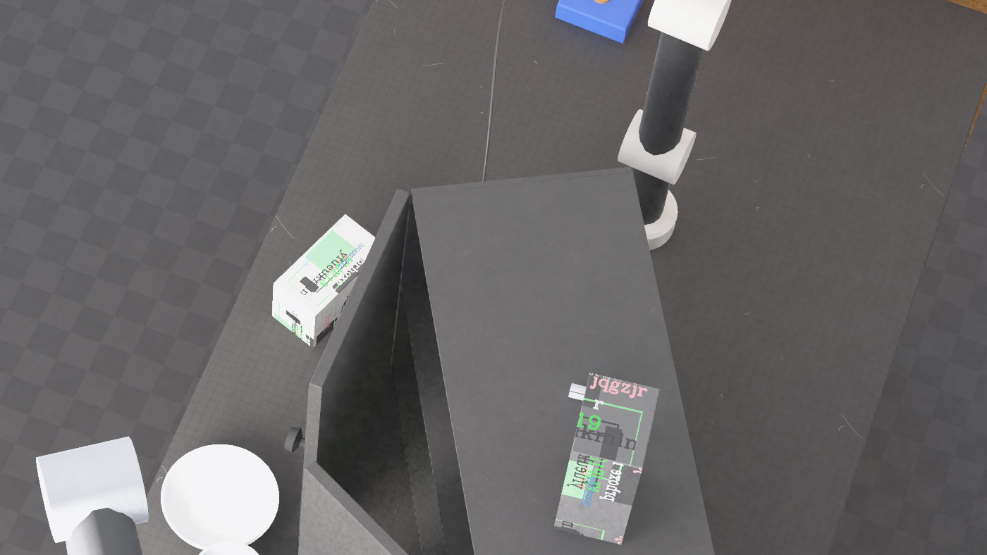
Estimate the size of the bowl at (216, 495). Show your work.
True size ~ 12.9 cm
Opposite edges: (161, 502), (278, 489)
Apparent size = sqrt((278 - 161)**2 + (502 - 489)**2) = 118 px
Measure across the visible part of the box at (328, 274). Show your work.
True size ~ 14.3 cm
Opposite edges: (286, 327), (364, 229)
Apparent size = sqrt((364 - 286)**2 + (327 - 229)**2) = 125 px
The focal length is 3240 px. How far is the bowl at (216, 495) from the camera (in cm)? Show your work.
Distance = focal length * true size / apparent size = 3240 * 12.9 / 118 = 354.2 cm
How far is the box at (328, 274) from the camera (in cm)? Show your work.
Distance = focal length * true size / apparent size = 3240 * 14.3 / 125 = 370.7 cm
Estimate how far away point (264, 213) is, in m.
4.765
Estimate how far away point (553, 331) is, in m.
3.272
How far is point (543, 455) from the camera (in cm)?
320.4
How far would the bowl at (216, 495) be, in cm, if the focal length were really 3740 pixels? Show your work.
Distance = focal length * true size / apparent size = 3740 * 12.9 / 118 = 408.9 cm
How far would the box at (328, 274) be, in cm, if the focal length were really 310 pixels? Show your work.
Distance = focal length * true size / apparent size = 310 * 14.3 / 125 = 35.5 cm
